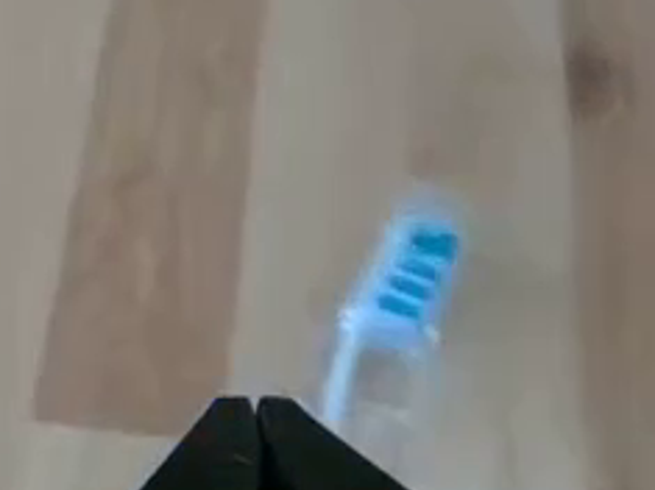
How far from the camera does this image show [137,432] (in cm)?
21.3

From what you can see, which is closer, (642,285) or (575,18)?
(642,285)

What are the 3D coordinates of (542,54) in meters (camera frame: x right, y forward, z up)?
(0.060, 0.279, 0.055)

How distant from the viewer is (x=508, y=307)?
241 millimetres

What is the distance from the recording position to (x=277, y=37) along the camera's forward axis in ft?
0.886

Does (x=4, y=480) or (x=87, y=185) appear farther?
(x=87, y=185)

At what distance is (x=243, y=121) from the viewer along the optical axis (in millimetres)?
256

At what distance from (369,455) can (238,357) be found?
0.039 m

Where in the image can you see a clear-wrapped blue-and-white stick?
(394, 304)

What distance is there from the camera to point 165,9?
270 millimetres

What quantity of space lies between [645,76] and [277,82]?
0.105 m

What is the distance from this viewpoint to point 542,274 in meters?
0.247

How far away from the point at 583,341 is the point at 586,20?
0.102 meters

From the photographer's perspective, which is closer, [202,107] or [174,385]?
[174,385]

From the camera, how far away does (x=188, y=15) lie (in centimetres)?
27.0

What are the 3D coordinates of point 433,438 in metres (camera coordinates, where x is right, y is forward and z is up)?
(0.024, 0.223, -0.046)

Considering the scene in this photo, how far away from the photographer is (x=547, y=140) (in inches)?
10.46

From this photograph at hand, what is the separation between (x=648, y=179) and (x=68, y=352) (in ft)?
0.531
